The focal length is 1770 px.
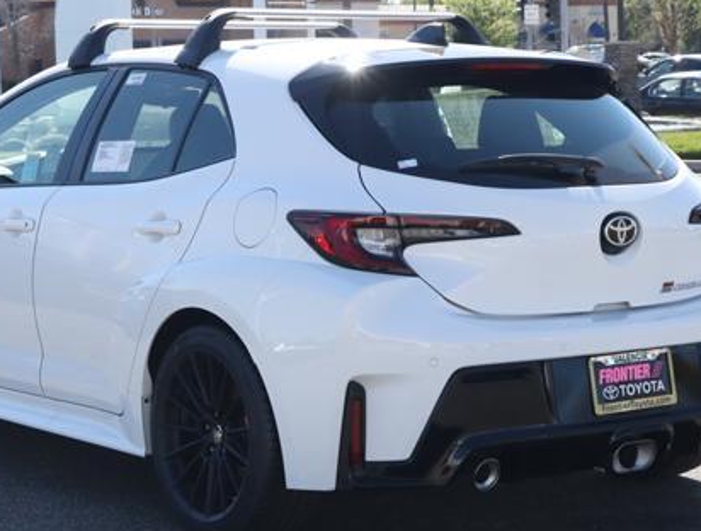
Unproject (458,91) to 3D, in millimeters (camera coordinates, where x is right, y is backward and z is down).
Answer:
(350, -5785, -566)

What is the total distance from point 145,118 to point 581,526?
2091 mm

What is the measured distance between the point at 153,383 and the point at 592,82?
1810 mm

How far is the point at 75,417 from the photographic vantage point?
643 centimetres

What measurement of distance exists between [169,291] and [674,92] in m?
33.7

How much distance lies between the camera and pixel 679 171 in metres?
5.94

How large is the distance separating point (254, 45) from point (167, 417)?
1.36 meters

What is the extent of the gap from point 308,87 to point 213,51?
618 millimetres

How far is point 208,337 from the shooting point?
18.5ft

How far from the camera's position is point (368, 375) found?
17.1 feet

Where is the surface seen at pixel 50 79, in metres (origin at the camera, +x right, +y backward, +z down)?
(-1.18, -6.93, -0.73)

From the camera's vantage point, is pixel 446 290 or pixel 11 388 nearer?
pixel 446 290

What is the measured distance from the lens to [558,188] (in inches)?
218

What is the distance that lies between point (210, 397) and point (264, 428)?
0.36 m

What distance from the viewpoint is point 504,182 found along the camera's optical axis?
547 centimetres

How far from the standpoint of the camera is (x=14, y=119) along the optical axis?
7.12 metres

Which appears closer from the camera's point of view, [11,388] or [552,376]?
[552,376]

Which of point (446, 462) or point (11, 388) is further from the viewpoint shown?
point (11, 388)

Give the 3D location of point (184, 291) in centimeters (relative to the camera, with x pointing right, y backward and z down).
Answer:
(-54, -572, 9)

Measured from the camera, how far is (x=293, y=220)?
545cm

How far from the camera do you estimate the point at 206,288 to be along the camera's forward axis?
5.61 meters
